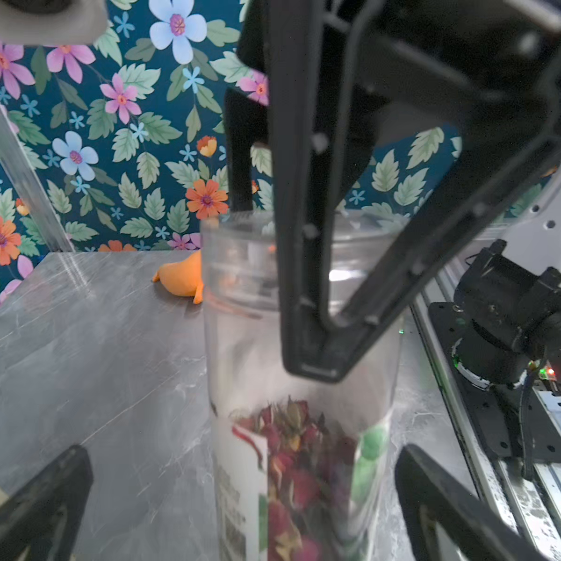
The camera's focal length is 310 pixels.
> Would the gripper have to move left or right to meet the orange toy?
Left
> Tell me whether the jaws would still fall short of the orange toy once pushed 70 cm along their axis.
No
